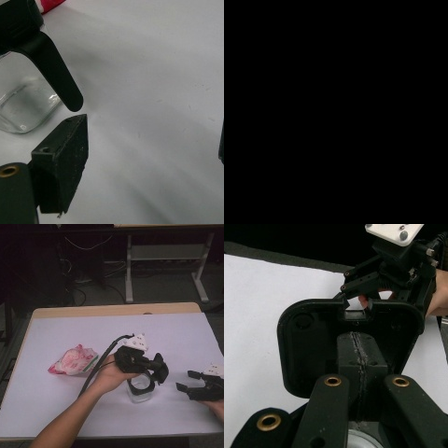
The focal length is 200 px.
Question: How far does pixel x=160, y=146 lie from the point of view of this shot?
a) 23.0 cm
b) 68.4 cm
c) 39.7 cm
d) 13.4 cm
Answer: d

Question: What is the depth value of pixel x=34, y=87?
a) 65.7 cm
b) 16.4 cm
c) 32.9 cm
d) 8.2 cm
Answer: b

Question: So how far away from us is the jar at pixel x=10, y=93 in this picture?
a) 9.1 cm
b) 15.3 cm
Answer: b

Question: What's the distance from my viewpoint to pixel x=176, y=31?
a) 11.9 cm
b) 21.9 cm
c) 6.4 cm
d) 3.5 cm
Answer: b

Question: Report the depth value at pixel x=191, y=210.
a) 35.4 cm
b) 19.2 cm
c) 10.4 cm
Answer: c

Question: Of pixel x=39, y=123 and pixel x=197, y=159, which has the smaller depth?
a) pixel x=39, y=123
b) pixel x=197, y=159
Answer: b

